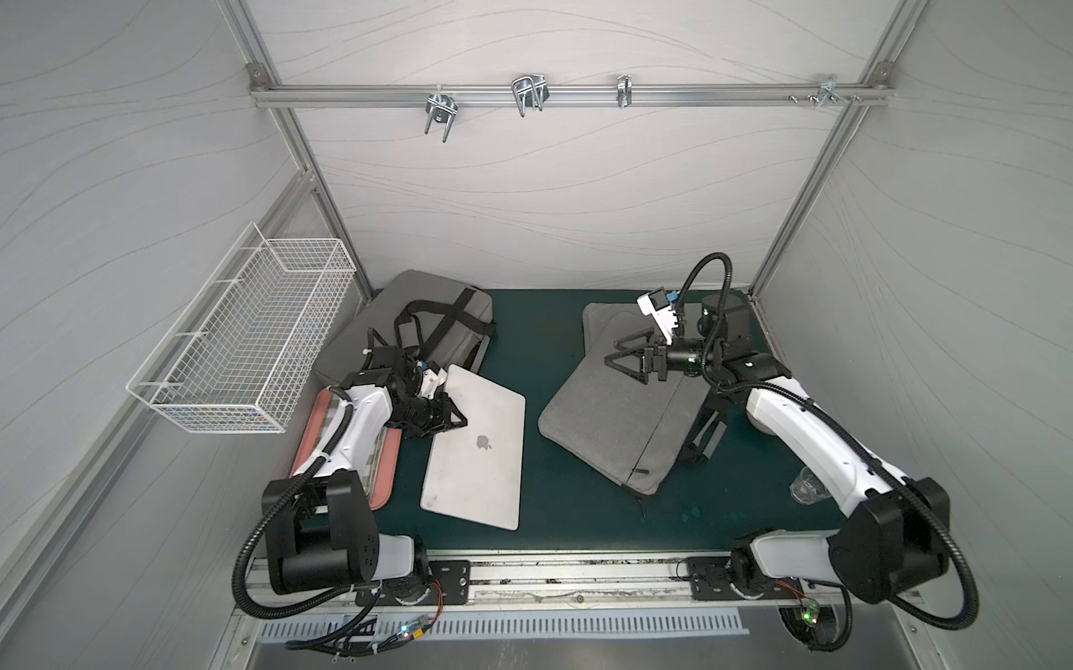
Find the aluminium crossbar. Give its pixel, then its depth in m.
(260, 94), 0.778 m
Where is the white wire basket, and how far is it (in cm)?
(246, 350), 70.5 cm
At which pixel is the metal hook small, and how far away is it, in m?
(625, 93), 0.798 m
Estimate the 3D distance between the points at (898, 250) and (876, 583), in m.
0.645
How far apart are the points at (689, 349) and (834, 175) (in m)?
0.646
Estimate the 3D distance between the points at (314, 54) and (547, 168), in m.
0.507
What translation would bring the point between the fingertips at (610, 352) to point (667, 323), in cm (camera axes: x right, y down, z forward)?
8.6, -5.1, -5.8
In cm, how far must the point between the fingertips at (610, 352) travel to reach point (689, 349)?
13.8
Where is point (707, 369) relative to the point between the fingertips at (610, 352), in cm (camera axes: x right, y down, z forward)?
13.0, 2.0, -11.3
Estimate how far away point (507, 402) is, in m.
0.986
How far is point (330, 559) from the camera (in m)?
0.427
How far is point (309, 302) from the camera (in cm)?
66.9
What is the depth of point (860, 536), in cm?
42.8
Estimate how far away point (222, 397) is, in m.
0.648
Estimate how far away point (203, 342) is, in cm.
62.9
